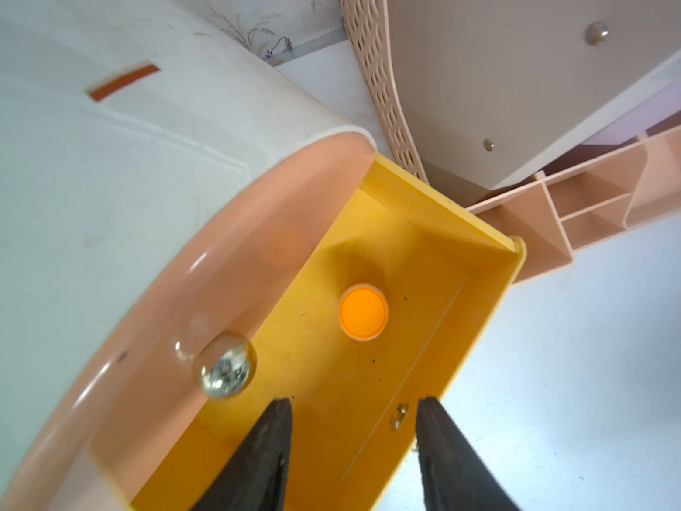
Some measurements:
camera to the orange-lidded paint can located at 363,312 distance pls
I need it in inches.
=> 7 in
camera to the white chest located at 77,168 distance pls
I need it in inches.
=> 3 in
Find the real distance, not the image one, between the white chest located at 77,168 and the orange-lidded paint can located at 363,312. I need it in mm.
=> 147 mm
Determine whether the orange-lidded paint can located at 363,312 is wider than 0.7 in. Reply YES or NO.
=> YES
